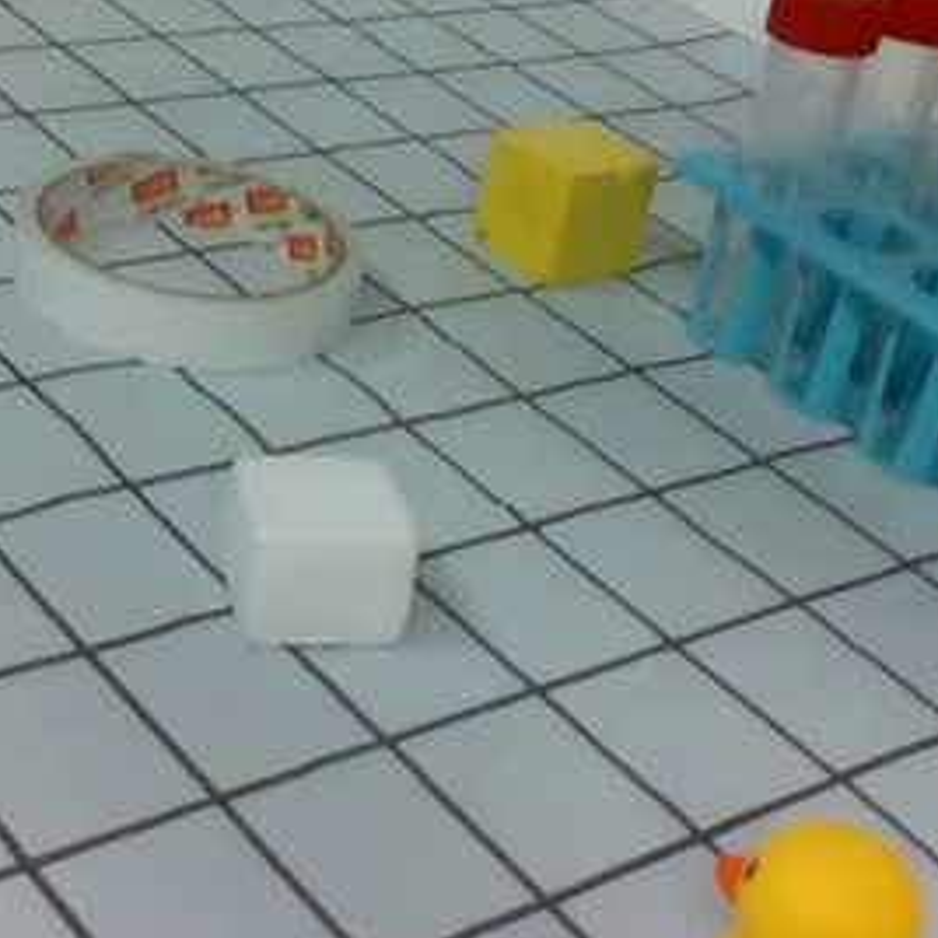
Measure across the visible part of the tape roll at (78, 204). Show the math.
Real span ≈ 8.9 cm
Opposite edges: (18, 242), (358, 284)
Span in the image = √((358 − 18)² + (284 − 242)²) = 343 px
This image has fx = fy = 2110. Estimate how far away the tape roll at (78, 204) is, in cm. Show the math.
Depth = focal length × real span / span in the image = 2110 × 8.9 / 343 = 54.7 cm
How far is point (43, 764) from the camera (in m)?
0.386
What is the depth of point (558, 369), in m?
0.559
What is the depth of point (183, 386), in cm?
51.8
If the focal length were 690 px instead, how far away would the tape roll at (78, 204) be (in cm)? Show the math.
Depth = focal length × real span / span in the image = 690 × 8.9 / 343 = 17.9 cm
